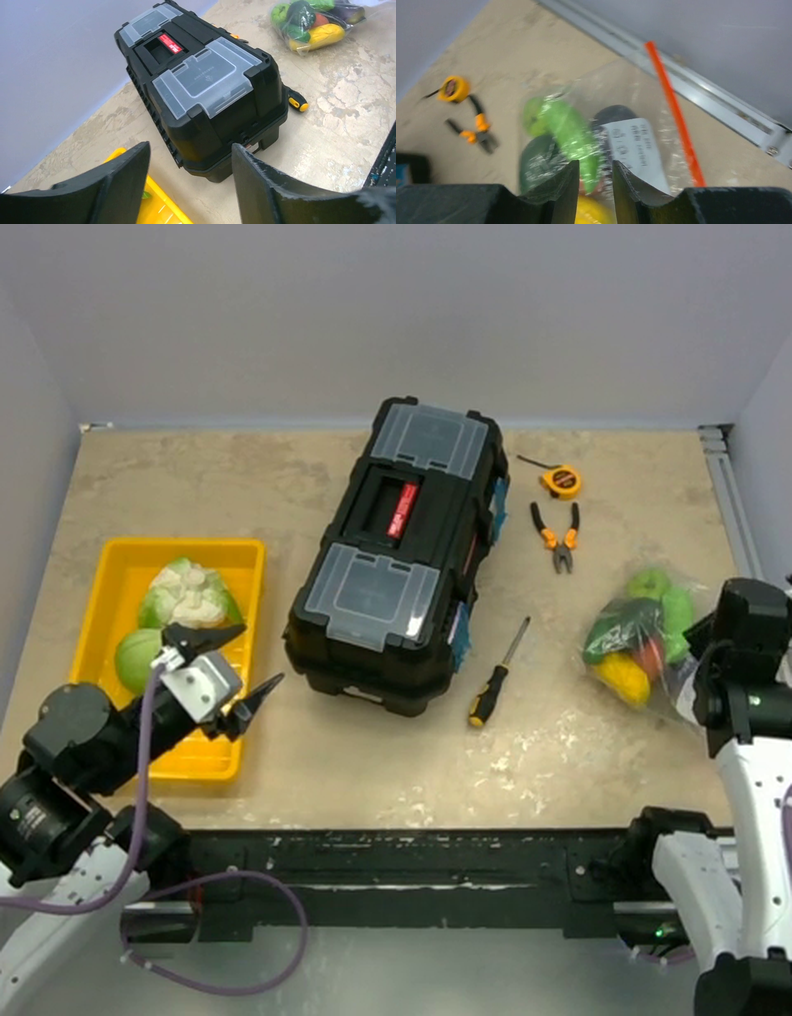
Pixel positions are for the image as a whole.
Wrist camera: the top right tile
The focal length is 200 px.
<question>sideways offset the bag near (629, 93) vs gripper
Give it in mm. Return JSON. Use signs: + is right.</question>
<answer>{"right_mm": 58}</answer>
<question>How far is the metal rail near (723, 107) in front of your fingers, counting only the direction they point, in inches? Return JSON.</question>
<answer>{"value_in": 5.7}</answer>
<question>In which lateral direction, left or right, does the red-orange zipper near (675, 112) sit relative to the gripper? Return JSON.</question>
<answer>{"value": "right"}</answer>
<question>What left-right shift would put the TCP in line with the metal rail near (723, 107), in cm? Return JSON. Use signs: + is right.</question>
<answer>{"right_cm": 19.3}</answer>
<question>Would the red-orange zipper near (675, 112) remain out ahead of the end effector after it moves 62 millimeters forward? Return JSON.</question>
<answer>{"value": true}</answer>
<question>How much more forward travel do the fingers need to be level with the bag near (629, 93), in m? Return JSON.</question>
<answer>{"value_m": 0.189}</answer>
